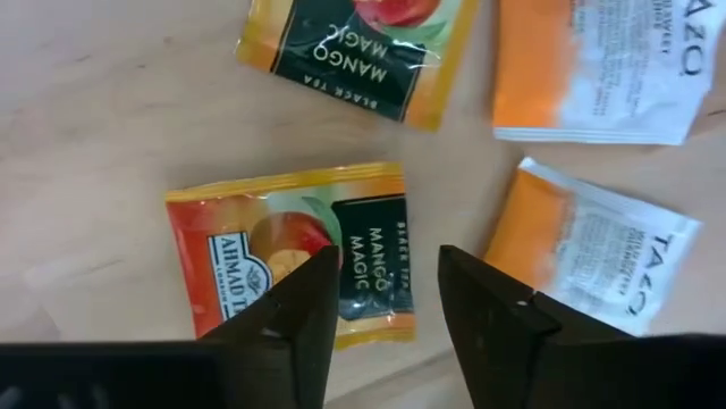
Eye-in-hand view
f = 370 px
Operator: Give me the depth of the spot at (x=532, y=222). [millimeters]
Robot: 132 millimeters
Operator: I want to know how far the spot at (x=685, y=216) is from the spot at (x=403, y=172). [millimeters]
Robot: 118 millimeters
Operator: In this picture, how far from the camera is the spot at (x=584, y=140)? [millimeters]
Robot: 125 millimeters
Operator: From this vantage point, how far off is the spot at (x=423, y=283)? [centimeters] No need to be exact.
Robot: 14 centimeters
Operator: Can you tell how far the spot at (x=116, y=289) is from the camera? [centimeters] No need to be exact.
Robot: 12 centimeters
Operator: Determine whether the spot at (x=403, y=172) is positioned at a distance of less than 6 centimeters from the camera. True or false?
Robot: false
